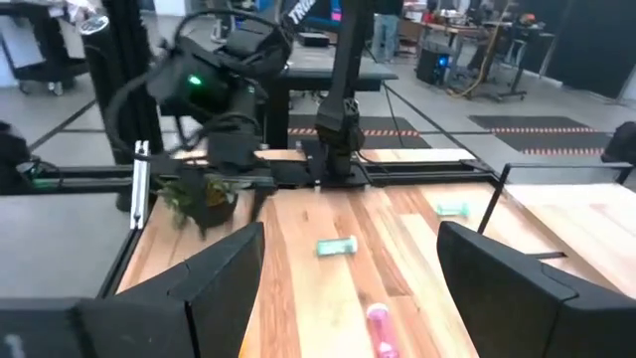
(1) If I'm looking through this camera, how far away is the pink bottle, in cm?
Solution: About 40.3 cm.
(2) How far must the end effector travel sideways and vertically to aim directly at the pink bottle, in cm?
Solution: 6.3 cm right and 25.7 cm down.
